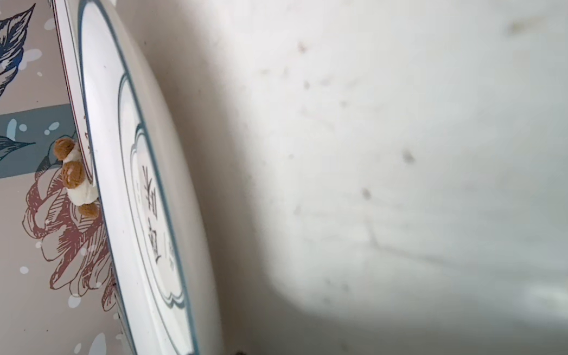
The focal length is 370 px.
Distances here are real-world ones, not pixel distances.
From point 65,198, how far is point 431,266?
1.871 ft

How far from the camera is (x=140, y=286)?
15.0cm

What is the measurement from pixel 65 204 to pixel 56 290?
0.394 feet

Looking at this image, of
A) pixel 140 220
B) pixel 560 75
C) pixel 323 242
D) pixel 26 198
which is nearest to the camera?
pixel 560 75

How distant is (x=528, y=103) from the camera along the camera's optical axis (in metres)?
0.036

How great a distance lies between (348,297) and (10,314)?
0.591 meters

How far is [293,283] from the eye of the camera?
0.073 metres

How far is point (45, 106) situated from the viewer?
0.481m

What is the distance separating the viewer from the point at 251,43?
6.0cm

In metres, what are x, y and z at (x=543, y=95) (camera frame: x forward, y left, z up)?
(0.035, -0.021, 0.007)

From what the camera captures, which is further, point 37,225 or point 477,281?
point 37,225

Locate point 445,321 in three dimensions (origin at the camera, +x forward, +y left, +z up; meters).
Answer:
(0.047, -0.018, -0.015)

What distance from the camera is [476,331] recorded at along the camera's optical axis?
4.4cm

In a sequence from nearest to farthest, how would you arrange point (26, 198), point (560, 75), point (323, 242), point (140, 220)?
point (560, 75)
point (323, 242)
point (140, 220)
point (26, 198)

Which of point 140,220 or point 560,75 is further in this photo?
point 140,220

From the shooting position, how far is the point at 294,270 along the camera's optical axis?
71 mm

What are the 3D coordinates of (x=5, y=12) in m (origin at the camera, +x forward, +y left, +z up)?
(0.450, 0.398, 0.222)

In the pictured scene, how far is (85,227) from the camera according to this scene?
1.695 ft

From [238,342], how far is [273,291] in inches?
1.32

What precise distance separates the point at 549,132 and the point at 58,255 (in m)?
0.594

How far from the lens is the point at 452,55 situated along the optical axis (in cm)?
3.8

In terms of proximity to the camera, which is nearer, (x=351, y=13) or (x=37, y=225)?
(x=351, y=13)

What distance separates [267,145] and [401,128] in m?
0.027
